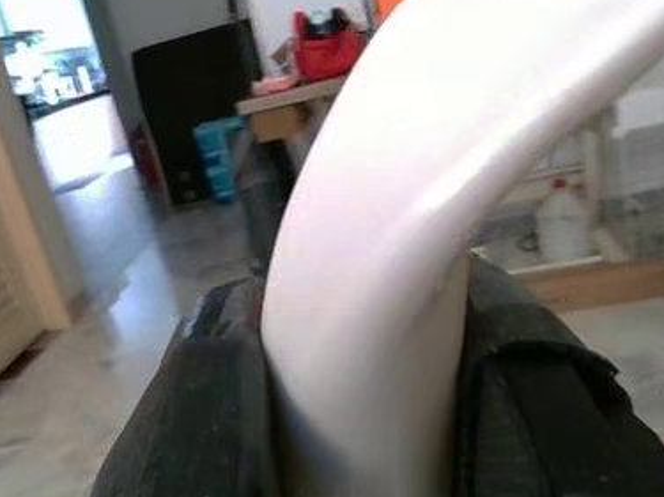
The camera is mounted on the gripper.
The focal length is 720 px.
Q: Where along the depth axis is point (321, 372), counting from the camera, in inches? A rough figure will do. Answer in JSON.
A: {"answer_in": 3}
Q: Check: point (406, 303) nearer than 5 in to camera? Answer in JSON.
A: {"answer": true}
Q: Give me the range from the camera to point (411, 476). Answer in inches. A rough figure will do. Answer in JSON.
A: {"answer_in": 3}
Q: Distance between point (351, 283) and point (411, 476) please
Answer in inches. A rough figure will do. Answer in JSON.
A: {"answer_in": 1}
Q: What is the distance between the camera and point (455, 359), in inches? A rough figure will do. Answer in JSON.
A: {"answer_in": 3}
